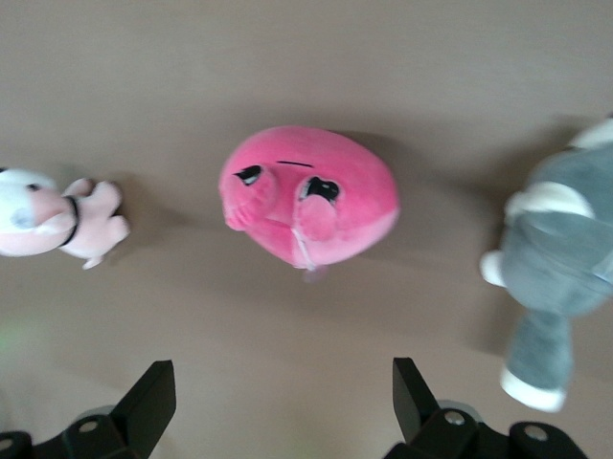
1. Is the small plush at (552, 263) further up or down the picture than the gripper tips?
up
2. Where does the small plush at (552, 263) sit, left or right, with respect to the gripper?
right
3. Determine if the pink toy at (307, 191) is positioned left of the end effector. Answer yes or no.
no
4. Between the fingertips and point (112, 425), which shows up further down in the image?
point (112, 425)
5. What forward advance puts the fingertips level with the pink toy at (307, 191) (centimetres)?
13
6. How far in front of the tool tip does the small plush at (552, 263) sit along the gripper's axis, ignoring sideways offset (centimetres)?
15
